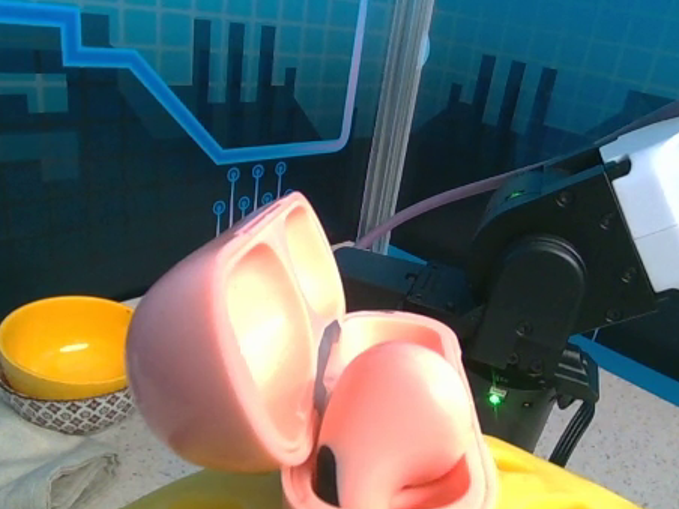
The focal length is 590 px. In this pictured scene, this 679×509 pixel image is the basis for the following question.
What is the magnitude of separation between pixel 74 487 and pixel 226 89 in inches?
17.05

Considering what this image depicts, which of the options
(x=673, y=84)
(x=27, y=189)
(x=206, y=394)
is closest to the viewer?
(x=206, y=394)

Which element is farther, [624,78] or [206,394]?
[624,78]

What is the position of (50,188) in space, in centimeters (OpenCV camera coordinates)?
(-26.9, -6.2, 55.9)

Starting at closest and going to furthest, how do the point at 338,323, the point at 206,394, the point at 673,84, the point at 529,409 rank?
the point at 206,394 → the point at 338,323 → the point at 529,409 → the point at 673,84

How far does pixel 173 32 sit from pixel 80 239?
0.23 meters

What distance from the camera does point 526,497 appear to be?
0.07 m

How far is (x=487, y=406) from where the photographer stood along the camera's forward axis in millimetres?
252

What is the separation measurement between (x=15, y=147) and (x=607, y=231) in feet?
1.65

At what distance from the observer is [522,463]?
0.07 meters

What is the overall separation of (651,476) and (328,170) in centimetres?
53.7

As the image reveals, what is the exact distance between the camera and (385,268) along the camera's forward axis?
27.8 centimetres

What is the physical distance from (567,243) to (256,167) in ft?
1.83

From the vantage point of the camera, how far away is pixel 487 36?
738 millimetres

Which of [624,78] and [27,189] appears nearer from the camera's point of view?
[27,189]

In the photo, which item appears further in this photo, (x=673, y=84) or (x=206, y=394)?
(x=673, y=84)

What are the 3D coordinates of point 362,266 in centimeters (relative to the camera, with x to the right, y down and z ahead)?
(1.1, 0.6, 27.5)

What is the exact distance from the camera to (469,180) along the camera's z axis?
2.630 feet

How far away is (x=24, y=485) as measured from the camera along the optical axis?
1.188 feet

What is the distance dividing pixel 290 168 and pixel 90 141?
0.864ft

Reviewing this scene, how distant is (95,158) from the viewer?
579mm

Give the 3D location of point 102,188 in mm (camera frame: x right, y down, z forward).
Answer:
(-235, -66, 596)

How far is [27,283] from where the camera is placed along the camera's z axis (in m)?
0.58
